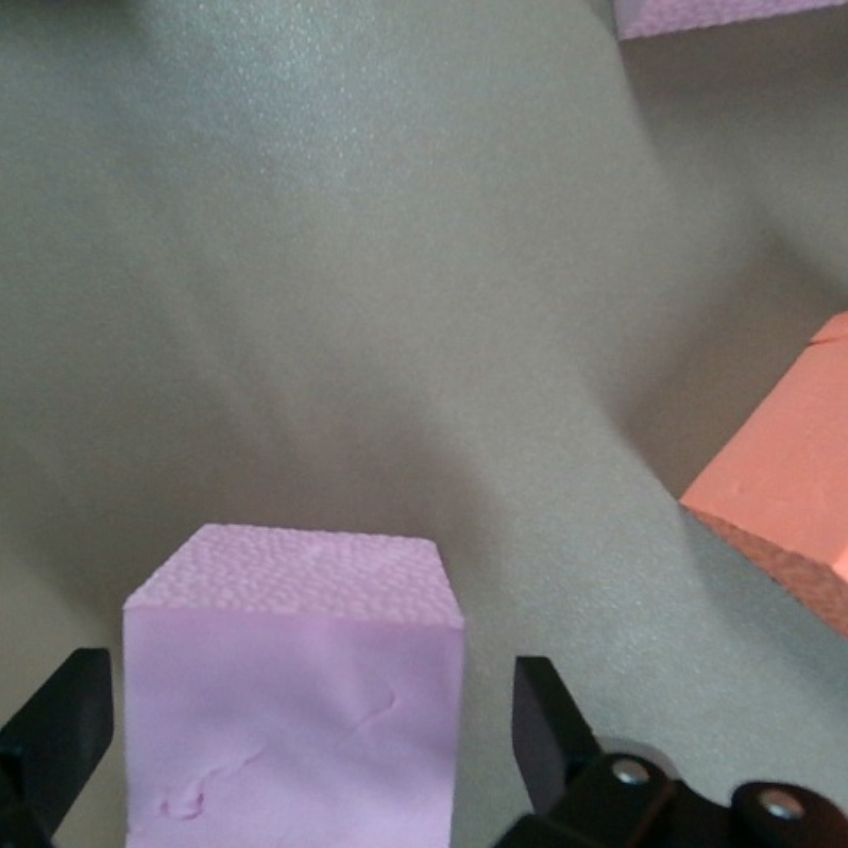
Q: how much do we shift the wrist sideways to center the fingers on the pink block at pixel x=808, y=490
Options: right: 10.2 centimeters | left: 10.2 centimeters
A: right: 10.2 centimeters
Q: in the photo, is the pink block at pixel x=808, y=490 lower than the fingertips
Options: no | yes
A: no
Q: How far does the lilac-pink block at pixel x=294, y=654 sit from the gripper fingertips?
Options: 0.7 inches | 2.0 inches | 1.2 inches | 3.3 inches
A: 2.0 inches
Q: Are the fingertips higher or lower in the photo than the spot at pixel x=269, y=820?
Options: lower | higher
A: higher
